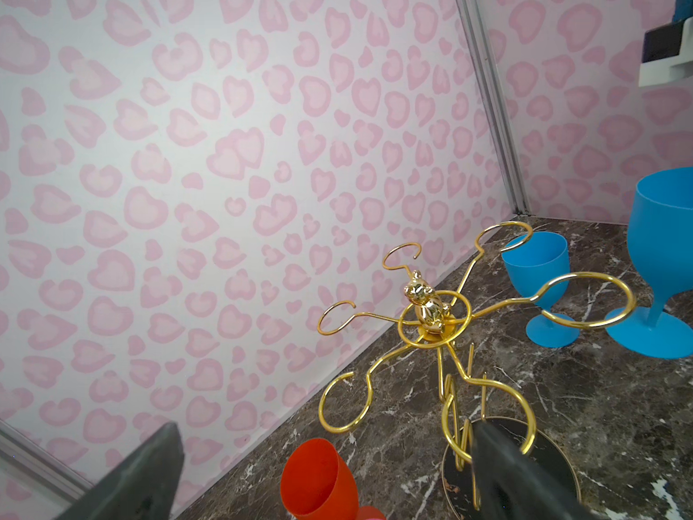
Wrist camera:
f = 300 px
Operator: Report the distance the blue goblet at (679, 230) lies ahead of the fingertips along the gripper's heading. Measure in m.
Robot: 0.178
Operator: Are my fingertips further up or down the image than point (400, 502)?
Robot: up
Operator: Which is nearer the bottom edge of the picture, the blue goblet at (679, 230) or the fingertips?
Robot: the fingertips
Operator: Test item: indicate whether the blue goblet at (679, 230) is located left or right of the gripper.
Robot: right
